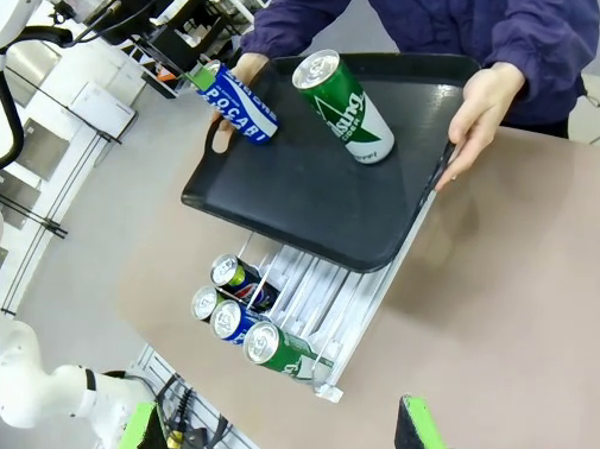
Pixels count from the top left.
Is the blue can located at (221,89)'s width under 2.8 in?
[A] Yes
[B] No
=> [A] Yes
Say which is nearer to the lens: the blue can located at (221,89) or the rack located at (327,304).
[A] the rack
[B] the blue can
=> [B] the blue can
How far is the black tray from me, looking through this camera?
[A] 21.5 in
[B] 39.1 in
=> [A] 21.5 in
